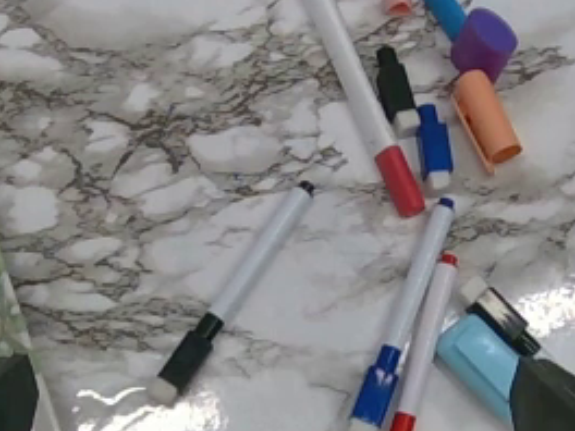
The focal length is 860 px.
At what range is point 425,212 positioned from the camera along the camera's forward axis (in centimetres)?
37.6

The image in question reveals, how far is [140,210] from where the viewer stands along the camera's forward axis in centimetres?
36.9

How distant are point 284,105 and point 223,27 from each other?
0.156 ft

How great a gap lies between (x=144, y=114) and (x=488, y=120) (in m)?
0.151

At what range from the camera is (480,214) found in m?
0.378

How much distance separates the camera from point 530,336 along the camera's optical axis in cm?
35.2

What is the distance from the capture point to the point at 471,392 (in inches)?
13.87

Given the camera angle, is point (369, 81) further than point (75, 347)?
Yes

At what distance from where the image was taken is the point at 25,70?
1.266 feet

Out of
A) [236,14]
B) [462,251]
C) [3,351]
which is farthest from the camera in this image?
[236,14]

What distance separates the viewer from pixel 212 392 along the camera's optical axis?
346 mm

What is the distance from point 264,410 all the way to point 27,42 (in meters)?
0.195

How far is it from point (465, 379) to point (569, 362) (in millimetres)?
50

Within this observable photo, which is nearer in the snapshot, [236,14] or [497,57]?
[497,57]

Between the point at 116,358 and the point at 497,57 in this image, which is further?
the point at 497,57

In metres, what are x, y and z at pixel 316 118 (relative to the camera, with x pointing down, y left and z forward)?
(-0.043, -0.013, 0.388)

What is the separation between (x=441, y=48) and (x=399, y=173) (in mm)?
72

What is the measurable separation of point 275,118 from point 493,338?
0.446 feet

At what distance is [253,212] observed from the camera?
37.2cm

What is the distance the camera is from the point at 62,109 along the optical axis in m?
0.381

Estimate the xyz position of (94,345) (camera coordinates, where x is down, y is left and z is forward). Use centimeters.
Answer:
(5.3, 7.9, 34.9)

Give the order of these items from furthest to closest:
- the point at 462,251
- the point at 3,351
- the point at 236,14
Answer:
1. the point at 236,14
2. the point at 462,251
3. the point at 3,351

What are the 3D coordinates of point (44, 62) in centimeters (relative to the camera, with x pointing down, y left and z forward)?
(-6.8, 10.8, 38.8)
